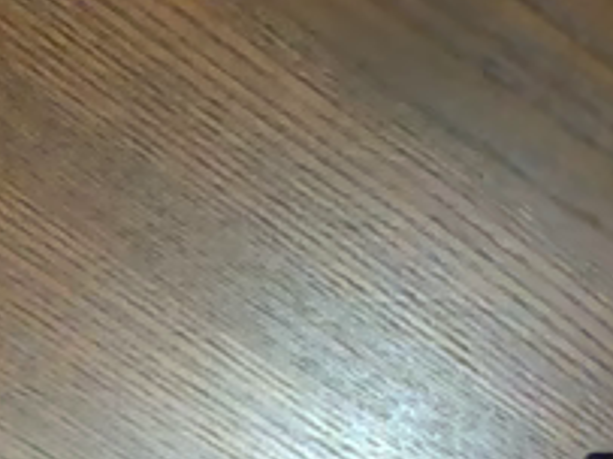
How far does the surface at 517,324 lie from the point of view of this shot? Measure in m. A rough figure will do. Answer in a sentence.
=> Relative to the camera, the surface at 517,324 sits at a depth of 0.18 m.
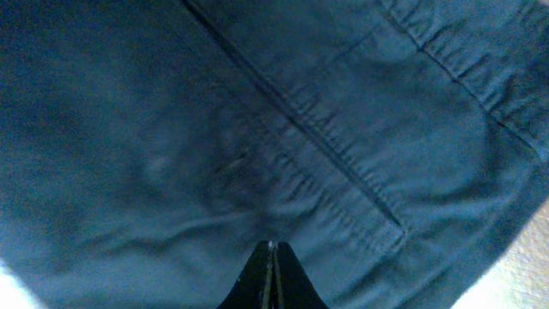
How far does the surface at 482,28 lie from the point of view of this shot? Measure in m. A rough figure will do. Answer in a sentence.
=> Relative to the camera, the surface at 482,28 sits at a depth of 0.14 m.
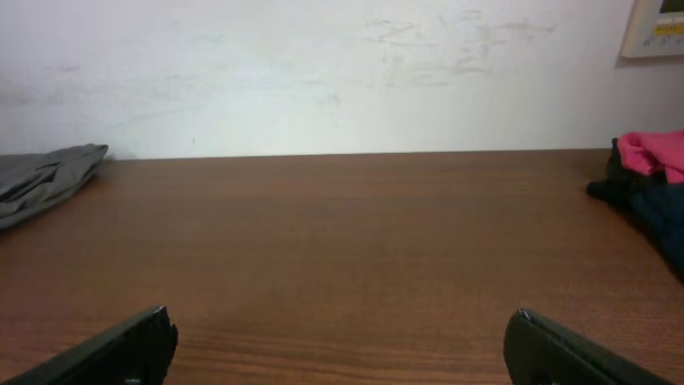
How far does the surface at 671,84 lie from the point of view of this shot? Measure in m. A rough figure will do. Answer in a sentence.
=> Relative to the camera, the surface at 671,84 sits at a depth of 0.52 m.
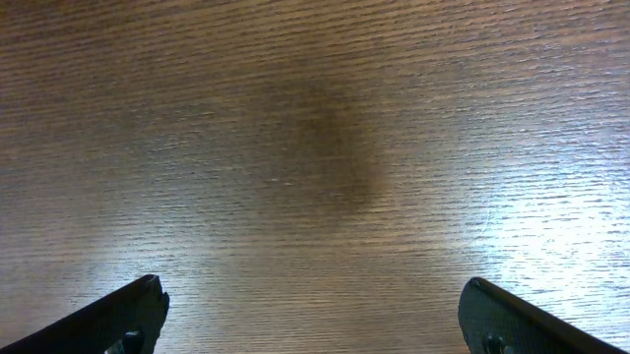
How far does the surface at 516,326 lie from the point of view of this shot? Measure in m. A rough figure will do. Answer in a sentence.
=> Relative to the camera, the surface at 516,326 sits at a depth of 0.07 m.
